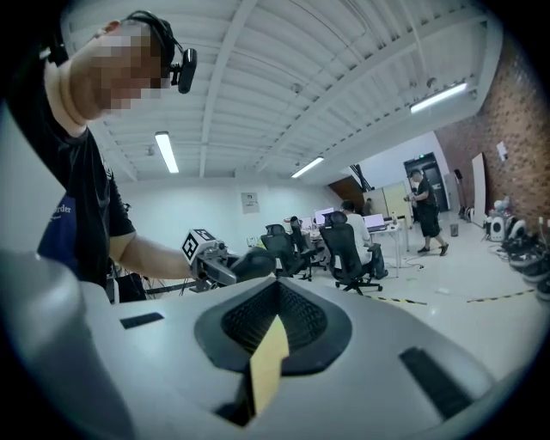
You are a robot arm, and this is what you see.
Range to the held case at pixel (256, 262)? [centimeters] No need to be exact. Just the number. 23
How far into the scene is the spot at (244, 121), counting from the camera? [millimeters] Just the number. 1876
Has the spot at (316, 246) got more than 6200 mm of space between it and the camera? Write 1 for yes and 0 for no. 0
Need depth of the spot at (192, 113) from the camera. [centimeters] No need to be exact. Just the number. 142
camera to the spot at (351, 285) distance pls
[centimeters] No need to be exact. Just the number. 144
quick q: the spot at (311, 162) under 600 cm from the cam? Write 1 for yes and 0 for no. 1
